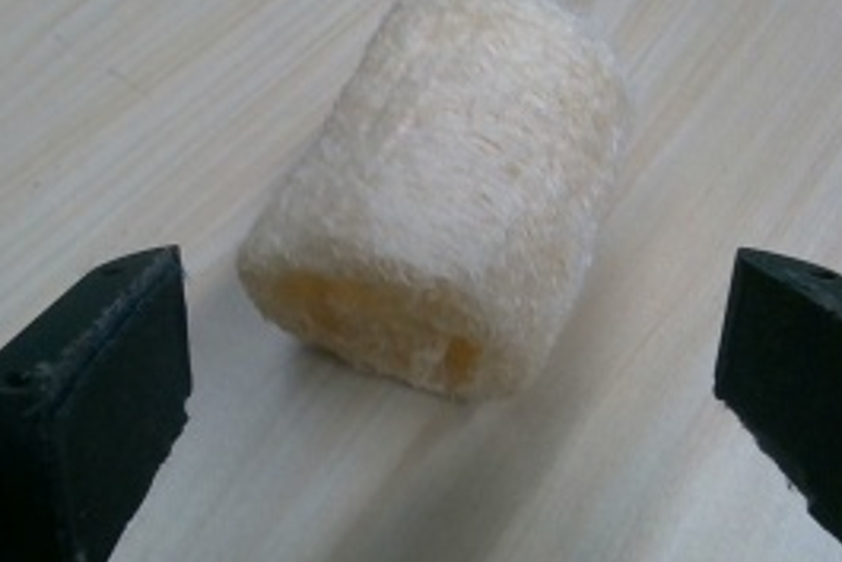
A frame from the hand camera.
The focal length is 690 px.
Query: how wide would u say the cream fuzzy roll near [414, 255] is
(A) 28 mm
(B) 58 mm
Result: B
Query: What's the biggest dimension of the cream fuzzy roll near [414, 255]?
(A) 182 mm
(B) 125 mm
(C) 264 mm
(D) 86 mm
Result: D
